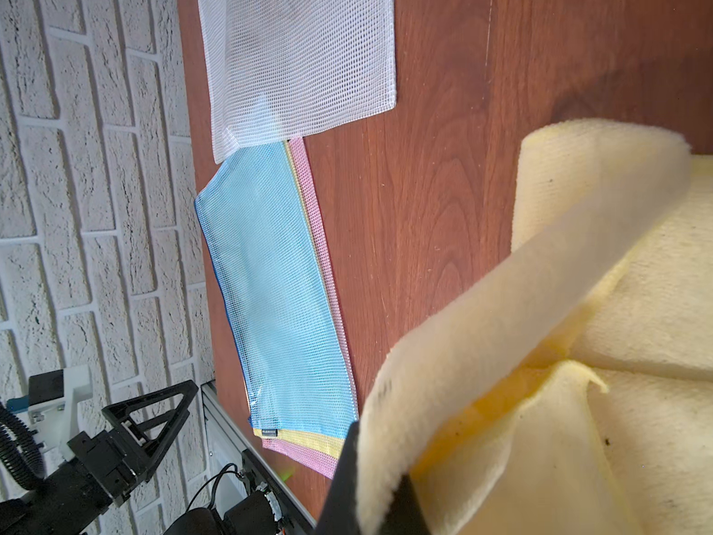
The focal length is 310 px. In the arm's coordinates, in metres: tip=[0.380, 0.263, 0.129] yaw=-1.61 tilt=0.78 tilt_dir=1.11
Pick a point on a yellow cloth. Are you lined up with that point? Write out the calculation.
Yellow cloth: at (662, 282)
Spot straight below the gripper: (522, 334)
Offset right in the picture: about 0.056 m
Offset up in the picture: about 0.039 m
Picture right, in the arm's axes = (cos(yaw), sin(yaw)) = (cos(-1.61), sin(-1.61)) = (-0.039, -0.999)
Picture up, in the arm's axes = (-sin(yaw), cos(yaw)) = (0.999, -0.039)
Move = offset right * picture right + offset up * picture up = 0.056 * (-0.039, -0.999) + 0.039 * (0.999, -0.039) = (0.037, -0.057) m
Goal = tip + move = (0.380, 0.263) + (0.037, -0.057) = (0.417, 0.206) m
Length of the move = sqrt(0.037^2 + (-0.057)^2) = 0.068 m
Lined up (within 0.02 m)? 0.068 >= 0.02, so no
